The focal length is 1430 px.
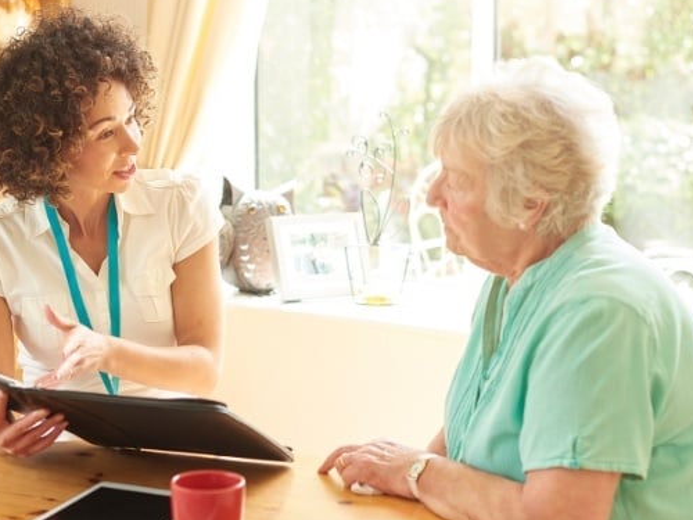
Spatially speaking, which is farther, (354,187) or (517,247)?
(354,187)

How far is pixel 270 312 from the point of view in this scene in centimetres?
329

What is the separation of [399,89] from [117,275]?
4.73 ft

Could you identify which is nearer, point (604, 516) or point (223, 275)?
point (604, 516)

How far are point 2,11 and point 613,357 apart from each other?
2.21 m

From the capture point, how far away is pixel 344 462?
172cm

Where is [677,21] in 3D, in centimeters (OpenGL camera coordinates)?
(71, 51, -314)

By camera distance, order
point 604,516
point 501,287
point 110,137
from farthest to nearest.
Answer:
point 110,137
point 501,287
point 604,516

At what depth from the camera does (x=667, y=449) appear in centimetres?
159

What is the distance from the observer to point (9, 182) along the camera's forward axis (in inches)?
85.4

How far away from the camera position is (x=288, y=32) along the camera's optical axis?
11.7 feet

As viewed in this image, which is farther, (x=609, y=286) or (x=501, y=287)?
(x=501, y=287)

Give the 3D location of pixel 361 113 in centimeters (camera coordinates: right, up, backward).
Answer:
(4, 36, -352)

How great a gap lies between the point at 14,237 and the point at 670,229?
5.29ft

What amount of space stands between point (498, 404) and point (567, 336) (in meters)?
0.14

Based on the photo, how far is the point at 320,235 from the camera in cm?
335

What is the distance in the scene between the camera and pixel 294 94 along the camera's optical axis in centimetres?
359

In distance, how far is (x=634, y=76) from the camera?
10.5 ft

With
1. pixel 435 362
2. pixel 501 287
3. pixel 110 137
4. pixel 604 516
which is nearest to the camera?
pixel 604 516

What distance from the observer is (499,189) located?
1.66 meters

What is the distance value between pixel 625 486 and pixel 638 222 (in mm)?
1743

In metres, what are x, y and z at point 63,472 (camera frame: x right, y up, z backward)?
(-0.36, -0.27, -1.78)

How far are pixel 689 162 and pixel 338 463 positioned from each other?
66.3 inches
